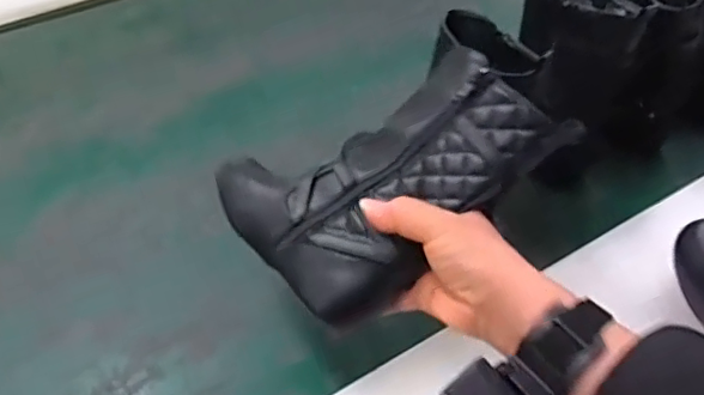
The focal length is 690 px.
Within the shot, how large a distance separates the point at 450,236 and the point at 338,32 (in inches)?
24.83

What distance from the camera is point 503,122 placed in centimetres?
43.9

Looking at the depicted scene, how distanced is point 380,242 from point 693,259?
25.0cm

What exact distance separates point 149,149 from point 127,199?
86 mm

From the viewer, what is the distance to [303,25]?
102.4 centimetres

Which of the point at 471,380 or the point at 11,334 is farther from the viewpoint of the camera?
the point at 11,334

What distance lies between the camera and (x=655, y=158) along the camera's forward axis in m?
0.730

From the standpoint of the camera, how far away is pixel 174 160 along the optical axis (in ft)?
2.486

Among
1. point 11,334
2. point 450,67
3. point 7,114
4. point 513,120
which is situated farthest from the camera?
point 7,114

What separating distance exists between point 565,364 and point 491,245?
0.085m

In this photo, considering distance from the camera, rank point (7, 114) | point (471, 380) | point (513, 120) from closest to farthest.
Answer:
point (471, 380) < point (513, 120) < point (7, 114)

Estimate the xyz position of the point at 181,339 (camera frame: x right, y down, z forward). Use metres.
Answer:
(-0.145, 0.121, 0.586)

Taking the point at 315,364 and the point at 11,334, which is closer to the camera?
the point at 315,364

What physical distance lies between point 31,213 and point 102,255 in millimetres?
119

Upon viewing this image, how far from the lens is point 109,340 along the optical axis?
595 millimetres

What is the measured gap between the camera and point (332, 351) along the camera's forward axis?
54.5cm

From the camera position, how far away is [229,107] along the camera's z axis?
2.690 ft

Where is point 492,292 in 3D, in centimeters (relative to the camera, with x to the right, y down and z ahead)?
(8.2, 5.6, 40.1)

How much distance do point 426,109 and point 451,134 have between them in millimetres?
33

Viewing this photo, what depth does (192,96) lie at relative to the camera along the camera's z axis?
2.845 ft

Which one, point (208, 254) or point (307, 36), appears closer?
point (208, 254)

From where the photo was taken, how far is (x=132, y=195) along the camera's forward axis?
0.728 metres

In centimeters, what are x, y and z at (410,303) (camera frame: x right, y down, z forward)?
(3.9, 7.2, 46.5)
